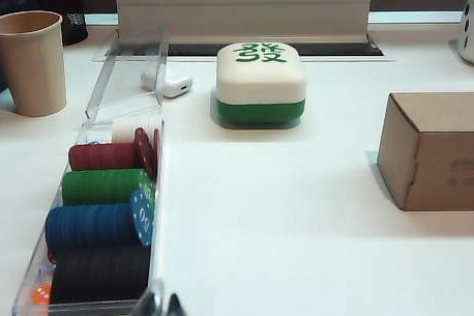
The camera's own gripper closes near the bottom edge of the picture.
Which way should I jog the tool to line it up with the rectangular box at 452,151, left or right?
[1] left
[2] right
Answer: [2]
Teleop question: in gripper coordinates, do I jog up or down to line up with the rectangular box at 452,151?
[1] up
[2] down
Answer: [2]
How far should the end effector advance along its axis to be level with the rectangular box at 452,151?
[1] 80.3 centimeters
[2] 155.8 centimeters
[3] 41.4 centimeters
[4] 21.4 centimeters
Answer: [4]
